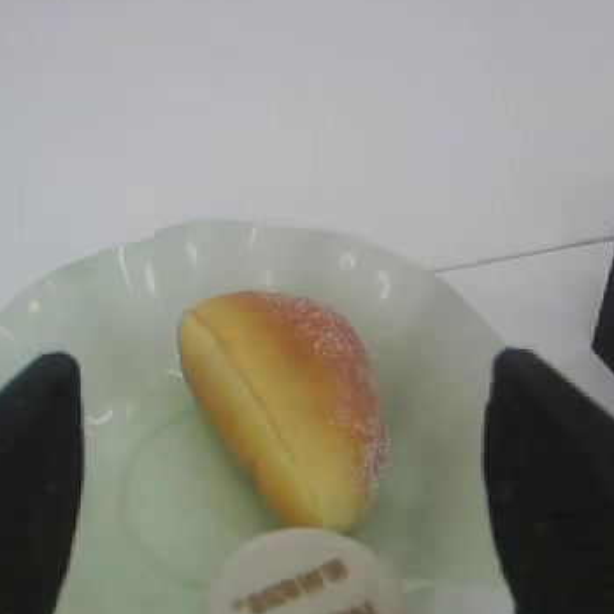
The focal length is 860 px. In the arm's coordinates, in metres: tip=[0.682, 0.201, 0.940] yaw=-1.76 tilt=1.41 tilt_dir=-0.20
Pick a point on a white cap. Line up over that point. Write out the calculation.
White cap: at (292, 581)
Going straight down, the gripper lands at: (279, 554)
Error right in the picture ≈ 0.002 m
Error up in the picture ≈ -0.005 m
Picture right, in the arm's axes = (cos(yaw), sin(yaw)) = (cos(-1.76), sin(-1.76)) = (-0.188, -0.982)
Picture up, in the arm's axes = (-sin(yaw), cos(yaw)) = (0.982, -0.188)
Move = error right · picture right + error up · picture up = 0.002 · (-0.188, -0.982) + (-0.005) · (0.982, -0.188) = (-0.005, -0.001) m
Goal = tip + move = (0.682, 0.201) + (-0.005, -0.001) = (0.677, 0.200) m
Length of the move = √((-0.005)² + (-0.001)²) = 0.005 m
Lined up before the move (within 0.02 m)? 0.005 < 0.02, so yes
